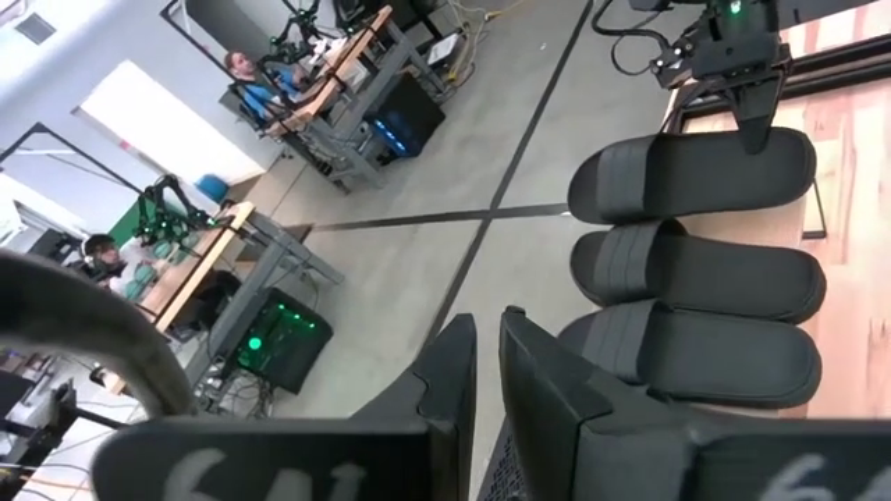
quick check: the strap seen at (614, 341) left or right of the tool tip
Right.
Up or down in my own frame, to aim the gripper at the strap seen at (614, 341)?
Down.
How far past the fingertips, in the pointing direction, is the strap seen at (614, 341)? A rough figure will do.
0.29m.
